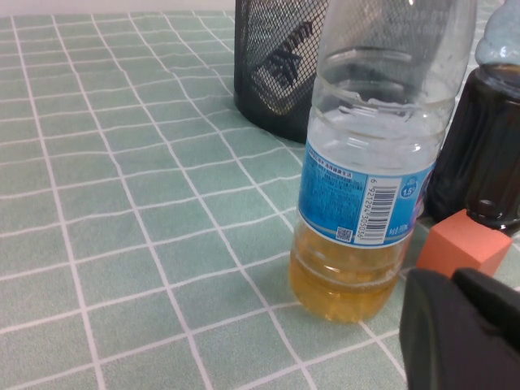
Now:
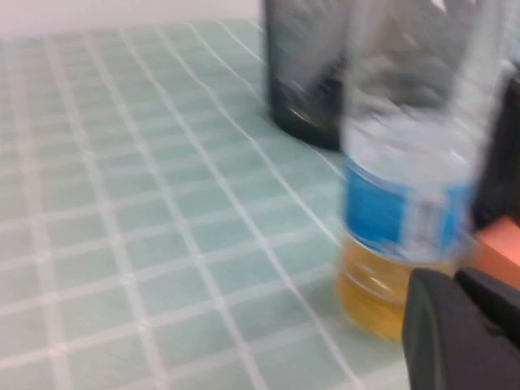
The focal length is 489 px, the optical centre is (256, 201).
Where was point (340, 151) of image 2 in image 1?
[304, 142]
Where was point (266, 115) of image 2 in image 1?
[232, 105]
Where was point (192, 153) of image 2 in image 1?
[151, 138]
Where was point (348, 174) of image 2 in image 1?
[307, 161]
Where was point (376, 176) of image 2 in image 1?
[334, 164]
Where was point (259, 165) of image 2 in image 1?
[220, 152]
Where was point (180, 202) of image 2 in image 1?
[137, 188]
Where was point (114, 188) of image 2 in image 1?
[67, 171]
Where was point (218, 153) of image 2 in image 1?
[178, 139]
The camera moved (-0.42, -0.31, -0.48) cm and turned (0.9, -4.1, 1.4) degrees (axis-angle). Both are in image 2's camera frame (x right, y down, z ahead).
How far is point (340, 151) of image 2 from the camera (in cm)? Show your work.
In image 1: (304, 142)
Lens distortion: small
With the camera's turn undone = (304, 142) rotated by (-0.9, 4.1, -1.4) degrees = (338, 148)
Disparity in y = 148 − 151 = -3 px, too small to triangulate
Depth by eye ≈ 43.8 cm
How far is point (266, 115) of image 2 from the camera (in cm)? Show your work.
In image 1: (232, 105)
Lens distortion: small
With the camera's turn undone = (232, 105) rotated by (-0.9, 4.1, -1.4) degrees = (265, 113)
Disparity in y = 113 − 115 = -2 px, too small to triangulate
Depth by eye ≈ 49.1 cm
